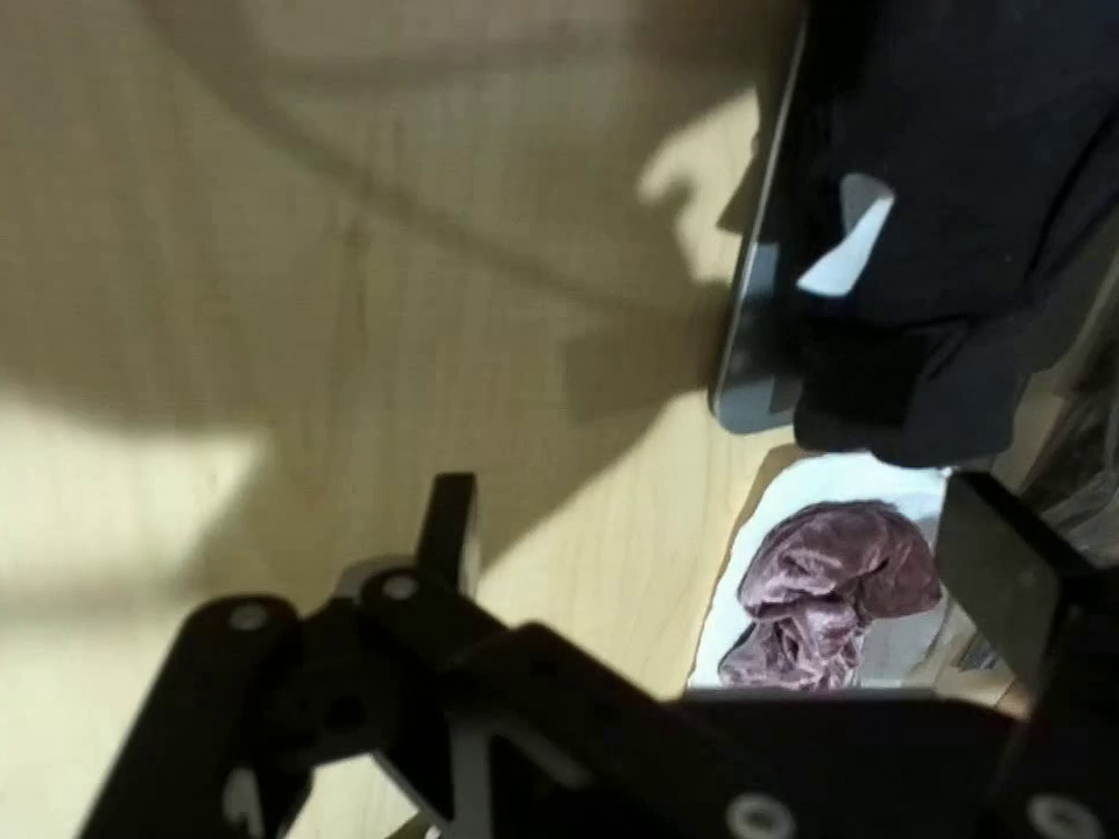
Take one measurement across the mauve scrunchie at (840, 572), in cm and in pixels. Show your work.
Physical size ~ 9.7 cm
Edges: (729, 683), (906, 518)
Size in pixels = sqrt((906 - 729)**2 + (683 - 518)**2) = 242 px
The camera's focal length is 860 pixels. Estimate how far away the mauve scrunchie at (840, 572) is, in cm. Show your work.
Distance = focal length * physical size / size in pixels = 860 * 9.7 / 242 = 34.5 cm
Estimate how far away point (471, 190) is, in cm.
19.2
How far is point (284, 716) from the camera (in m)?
0.106
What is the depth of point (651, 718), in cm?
8.4
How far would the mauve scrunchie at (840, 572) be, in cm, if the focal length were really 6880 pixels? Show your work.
Distance = focal length * physical size / size in pixels = 6880 * 9.7 / 242 = 275.8 cm
